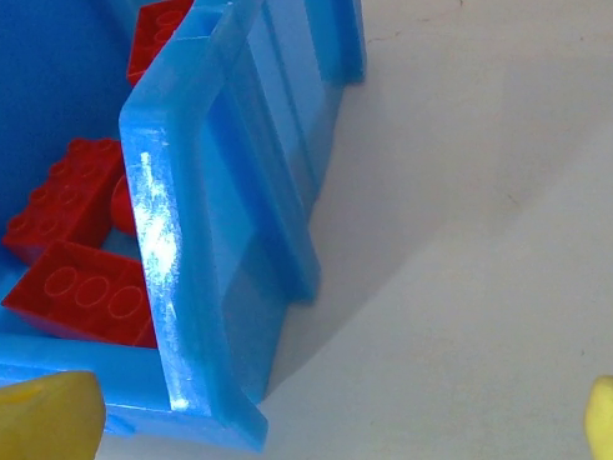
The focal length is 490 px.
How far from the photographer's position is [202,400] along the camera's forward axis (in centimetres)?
11.0

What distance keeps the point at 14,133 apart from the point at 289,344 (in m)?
0.155

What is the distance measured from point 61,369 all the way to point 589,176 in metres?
0.200

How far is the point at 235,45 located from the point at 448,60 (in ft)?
0.613

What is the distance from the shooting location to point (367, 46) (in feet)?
0.946

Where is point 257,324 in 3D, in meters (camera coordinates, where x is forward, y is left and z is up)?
(0.161, 0.016, -0.031)

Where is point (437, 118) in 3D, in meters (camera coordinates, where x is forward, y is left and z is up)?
(0.237, -0.065, 0.055)

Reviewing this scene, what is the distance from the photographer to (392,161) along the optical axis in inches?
8.86

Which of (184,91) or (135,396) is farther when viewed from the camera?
(135,396)

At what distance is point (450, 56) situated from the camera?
265 millimetres

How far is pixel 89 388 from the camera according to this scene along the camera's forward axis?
0.309 ft

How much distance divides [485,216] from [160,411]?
0.460 ft

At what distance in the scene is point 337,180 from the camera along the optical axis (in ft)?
0.740

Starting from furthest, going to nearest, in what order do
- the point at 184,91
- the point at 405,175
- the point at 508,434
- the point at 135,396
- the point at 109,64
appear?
the point at 109,64 → the point at 405,175 → the point at 508,434 → the point at 135,396 → the point at 184,91

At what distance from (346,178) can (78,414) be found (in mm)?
158

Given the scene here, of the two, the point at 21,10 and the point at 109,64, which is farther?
the point at 109,64

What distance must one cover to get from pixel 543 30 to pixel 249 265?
0.731ft

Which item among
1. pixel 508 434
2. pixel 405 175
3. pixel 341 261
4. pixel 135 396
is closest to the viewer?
pixel 135 396

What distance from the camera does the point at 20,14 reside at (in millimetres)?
224

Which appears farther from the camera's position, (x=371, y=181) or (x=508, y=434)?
(x=371, y=181)

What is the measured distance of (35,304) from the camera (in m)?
0.188

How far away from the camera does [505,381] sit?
6.06 inches

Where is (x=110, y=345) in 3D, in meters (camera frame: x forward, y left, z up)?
(0.129, 0.050, -0.030)
